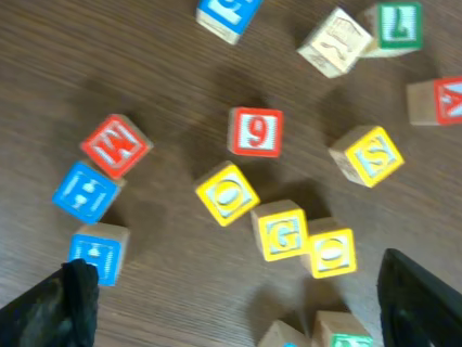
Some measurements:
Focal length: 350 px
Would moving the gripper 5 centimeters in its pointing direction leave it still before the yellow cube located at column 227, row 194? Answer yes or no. yes
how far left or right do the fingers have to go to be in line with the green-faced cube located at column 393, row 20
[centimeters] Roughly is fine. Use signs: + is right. 11
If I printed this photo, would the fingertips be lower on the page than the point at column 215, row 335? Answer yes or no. no
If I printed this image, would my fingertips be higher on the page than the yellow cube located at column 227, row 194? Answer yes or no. no
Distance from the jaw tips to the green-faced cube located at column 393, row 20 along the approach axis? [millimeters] 173
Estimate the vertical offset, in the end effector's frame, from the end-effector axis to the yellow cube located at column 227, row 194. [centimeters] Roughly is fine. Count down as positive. 5
